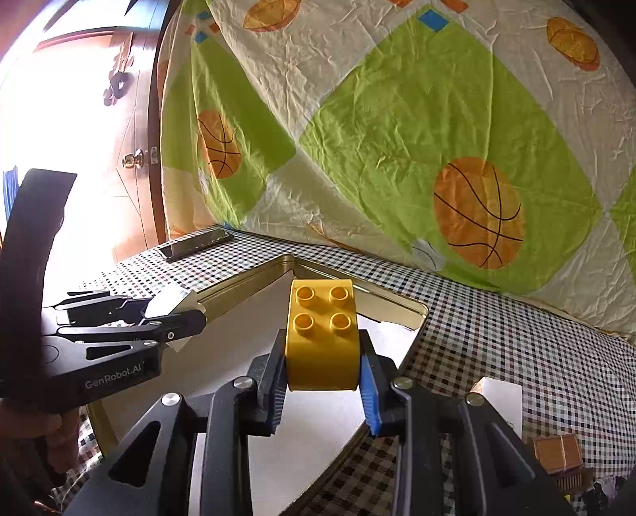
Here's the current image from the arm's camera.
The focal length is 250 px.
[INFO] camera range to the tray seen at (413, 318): 24cm
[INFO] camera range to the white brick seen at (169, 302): 15cm
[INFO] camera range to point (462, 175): 28cm
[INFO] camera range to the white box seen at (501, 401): 12cm
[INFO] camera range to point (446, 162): 28cm
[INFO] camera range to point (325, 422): 16cm
